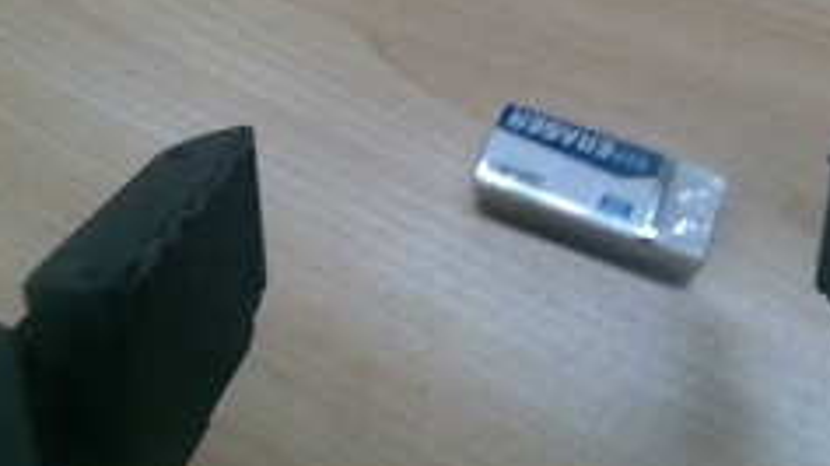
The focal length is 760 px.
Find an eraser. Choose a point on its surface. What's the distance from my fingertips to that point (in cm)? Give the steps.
Where the fingertips would meet: pixel (535, 169), depth ≈ 11.2 cm
Eraser: pixel (600, 187), depth ≈ 13.6 cm
Ahead = object depth − fingertip depth = 13.6 − 11.2 = 2.4 cm
Right of the fingertips ≈ 1.4 cm
Down from the fingertips ≈ 0.5 cm
Total distance = √(ahead² + right² + down²) = √(2.4² + 1.4² + 0.5²) = 2.8 cm
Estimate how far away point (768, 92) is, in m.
0.155
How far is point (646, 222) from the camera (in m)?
0.133
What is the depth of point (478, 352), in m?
0.136
